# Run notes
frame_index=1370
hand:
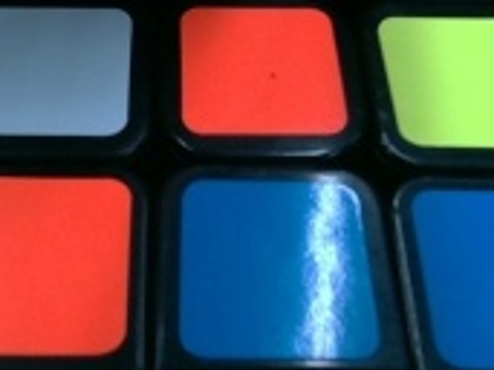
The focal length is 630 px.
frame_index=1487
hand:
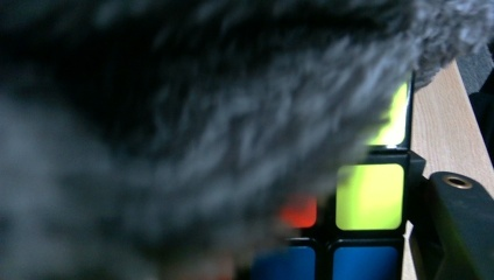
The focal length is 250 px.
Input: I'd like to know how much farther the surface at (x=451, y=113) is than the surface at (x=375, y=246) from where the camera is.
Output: Roughly 10.7cm.
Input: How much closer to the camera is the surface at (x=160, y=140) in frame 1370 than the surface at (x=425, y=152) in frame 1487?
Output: 9.7cm.
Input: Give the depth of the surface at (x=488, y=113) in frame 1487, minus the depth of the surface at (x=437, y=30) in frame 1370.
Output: 16.9cm.
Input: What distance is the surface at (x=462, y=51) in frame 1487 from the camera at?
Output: Roughly 6.6cm.
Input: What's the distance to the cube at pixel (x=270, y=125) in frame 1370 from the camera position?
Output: Roughly 7.0cm.
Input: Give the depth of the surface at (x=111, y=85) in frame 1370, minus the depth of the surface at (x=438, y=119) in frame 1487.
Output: -10.6cm.
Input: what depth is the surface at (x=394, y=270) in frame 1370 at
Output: Roughly 6.4cm.
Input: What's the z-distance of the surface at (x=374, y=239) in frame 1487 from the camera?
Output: Roughly 7.1cm.
